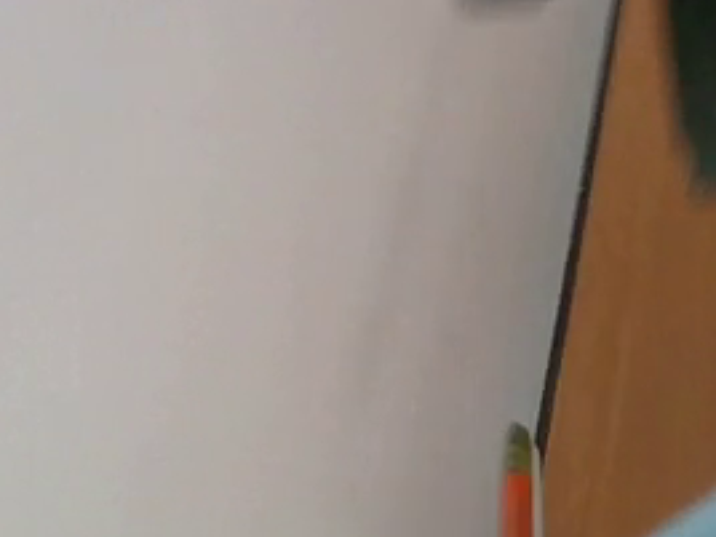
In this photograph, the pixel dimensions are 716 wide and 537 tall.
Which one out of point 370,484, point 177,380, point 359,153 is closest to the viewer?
point 177,380

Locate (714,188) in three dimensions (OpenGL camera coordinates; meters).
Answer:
(0.065, 0.015, -0.186)

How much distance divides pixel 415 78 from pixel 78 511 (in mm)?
322

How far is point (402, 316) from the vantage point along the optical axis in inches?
23.43

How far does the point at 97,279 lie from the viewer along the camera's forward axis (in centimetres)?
50.4

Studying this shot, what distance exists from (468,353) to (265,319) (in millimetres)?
133

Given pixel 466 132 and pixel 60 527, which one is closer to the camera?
pixel 60 527

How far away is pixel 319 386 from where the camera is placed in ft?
1.82

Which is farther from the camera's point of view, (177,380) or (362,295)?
(362,295)

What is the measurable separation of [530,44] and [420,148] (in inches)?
5.37

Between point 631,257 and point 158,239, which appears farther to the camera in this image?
point 631,257

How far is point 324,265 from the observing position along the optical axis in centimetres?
57.5

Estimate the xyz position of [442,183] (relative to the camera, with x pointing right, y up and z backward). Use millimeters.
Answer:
(52, 51, -635)

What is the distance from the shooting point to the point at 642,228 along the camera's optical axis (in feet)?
1.92

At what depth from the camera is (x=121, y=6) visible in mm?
547

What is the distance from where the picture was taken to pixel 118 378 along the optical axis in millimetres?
497

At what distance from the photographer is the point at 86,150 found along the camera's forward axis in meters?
0.52

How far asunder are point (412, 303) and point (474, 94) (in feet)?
0.50

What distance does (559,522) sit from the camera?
1.743ft

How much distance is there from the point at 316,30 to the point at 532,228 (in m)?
0.18

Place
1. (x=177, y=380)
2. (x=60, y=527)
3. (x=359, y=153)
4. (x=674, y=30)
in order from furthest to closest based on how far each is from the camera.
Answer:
(x=359, y=153)
(x=177, y=380)
(x=60, y=527)
(x=674, y=30)

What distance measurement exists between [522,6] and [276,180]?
246 millimetres

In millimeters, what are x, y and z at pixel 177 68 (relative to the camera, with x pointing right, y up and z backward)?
(-89, 100, -555)
